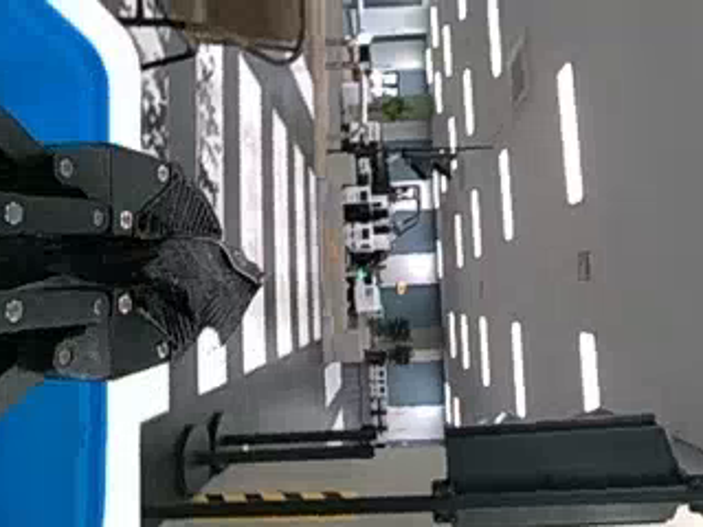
Tell me whether the spot at (574, 198) is closer to the camera than the spot at (236, 233). Format: JSON
Answer: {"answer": false}
Order the spot at (605, 106) and the spot at (262, 460) by distance to the camera: which is closest? Format: JSON
Answer: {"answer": "spot at (262, 460)"}
i need the depth for the spot at (427, 455)
(Unit: meters) Format: JSON
Answer: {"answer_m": 2.51}
How long would a straight line from the spot at (541, 80) to the spot at (427, 455) be in meters? Format: JSON
Answer: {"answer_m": 3.91}
